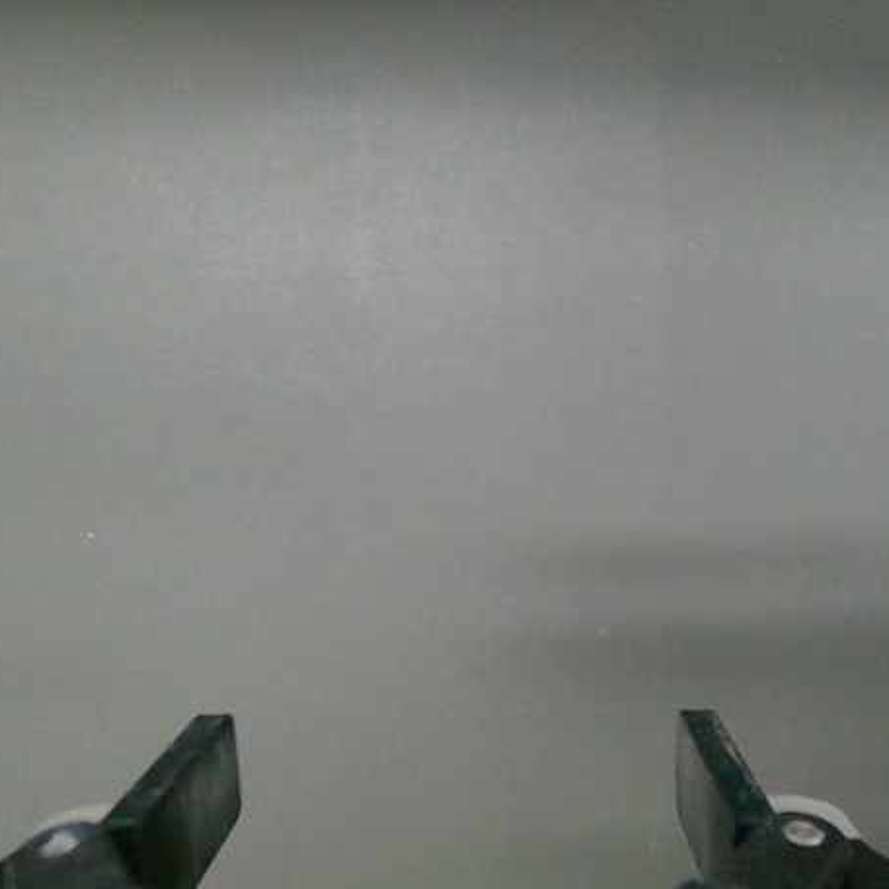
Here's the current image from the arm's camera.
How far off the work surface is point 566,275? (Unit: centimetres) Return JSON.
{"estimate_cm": 0.0}
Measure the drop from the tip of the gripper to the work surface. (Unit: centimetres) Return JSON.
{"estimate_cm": 40.5}
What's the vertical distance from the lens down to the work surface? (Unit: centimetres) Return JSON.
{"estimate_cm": 55.8}
